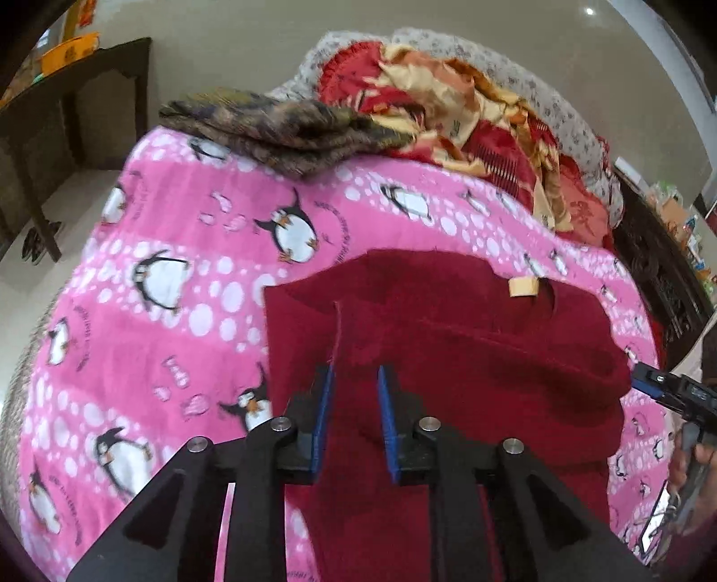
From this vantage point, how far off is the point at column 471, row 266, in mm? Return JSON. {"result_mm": 219}
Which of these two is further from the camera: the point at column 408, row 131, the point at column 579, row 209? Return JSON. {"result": "point at column 579, row 209"}
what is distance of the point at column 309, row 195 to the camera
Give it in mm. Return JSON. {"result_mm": 210}
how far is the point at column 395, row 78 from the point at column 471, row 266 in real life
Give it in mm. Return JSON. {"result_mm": 466}
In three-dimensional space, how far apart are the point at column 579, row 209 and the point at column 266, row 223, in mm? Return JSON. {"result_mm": 942}
